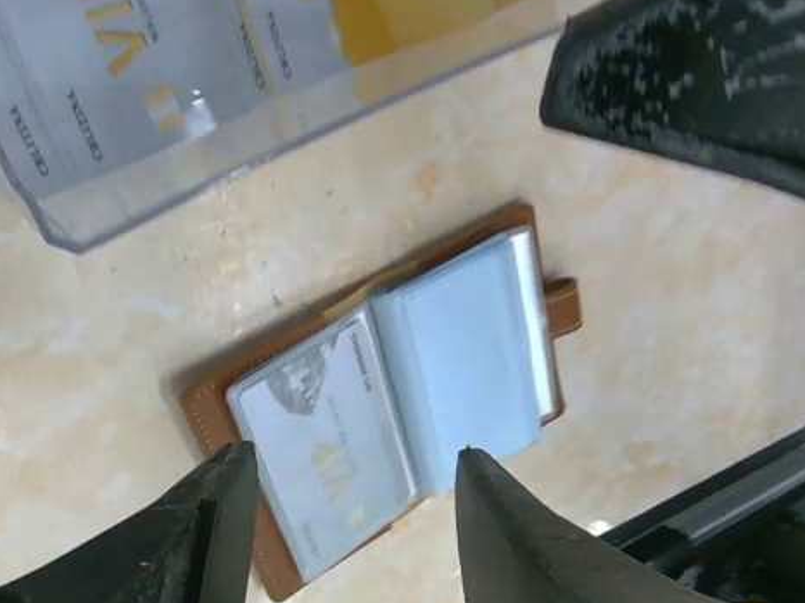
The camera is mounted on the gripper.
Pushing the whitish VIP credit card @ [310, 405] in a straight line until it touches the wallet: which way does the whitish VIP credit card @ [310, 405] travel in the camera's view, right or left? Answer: Right.
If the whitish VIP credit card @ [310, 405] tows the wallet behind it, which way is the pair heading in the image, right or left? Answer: Left.
